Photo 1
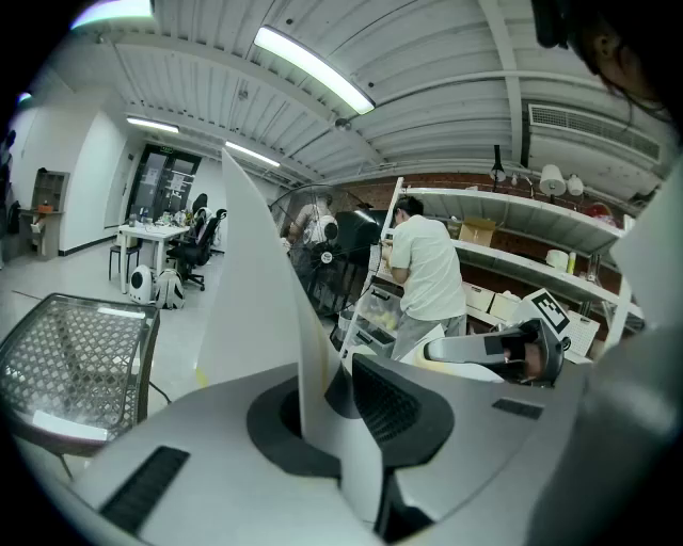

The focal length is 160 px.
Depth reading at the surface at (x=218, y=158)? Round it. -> 3.2 metres
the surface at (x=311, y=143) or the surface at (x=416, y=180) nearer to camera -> the surface at (x=416, y=180)
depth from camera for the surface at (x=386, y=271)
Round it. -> 1.4 metres
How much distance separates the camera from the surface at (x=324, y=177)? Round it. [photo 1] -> 4.0 metres
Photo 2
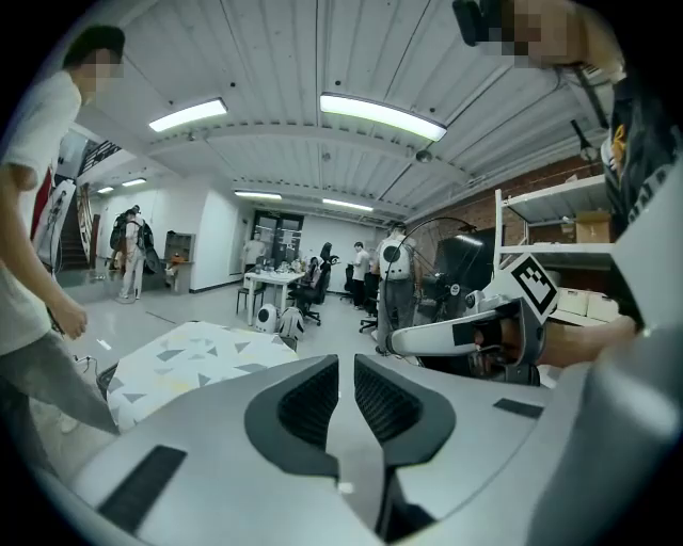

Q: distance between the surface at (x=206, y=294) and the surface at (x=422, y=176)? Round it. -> 5.2 metres
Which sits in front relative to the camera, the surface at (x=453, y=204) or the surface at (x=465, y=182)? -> the surface at (x=465, y=182)
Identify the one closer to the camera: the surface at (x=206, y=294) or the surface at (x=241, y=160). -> the surface at (x=241, y=160)
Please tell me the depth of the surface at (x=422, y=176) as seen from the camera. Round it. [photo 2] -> 2.6 metres
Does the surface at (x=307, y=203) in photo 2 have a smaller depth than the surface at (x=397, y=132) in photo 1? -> nope
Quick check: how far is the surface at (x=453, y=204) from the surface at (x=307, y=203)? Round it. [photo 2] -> 3.8 metres
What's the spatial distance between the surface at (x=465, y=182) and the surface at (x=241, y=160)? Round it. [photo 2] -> 4.3 metres
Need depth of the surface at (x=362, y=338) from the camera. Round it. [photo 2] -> 2.5 metres
